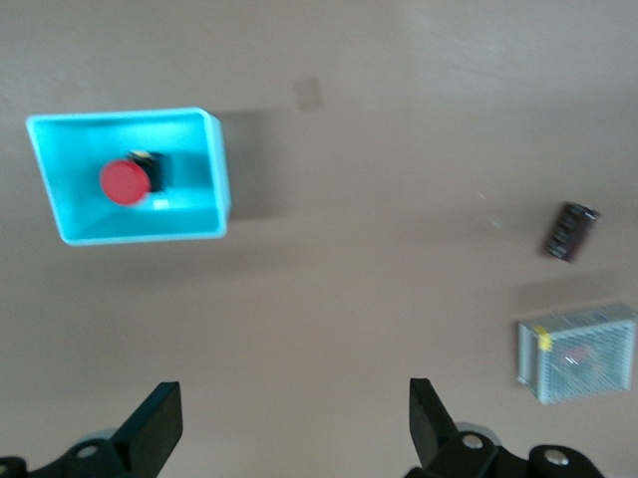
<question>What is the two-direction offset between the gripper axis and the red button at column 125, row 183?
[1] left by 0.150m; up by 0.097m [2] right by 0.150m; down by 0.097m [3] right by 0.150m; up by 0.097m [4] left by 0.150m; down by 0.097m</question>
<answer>1</answer>
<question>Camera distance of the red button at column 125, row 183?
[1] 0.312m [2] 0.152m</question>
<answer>1</answer>
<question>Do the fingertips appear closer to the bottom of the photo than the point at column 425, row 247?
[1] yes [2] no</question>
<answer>1</answer>
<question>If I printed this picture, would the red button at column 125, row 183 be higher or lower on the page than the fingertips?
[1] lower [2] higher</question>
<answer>2</answer>
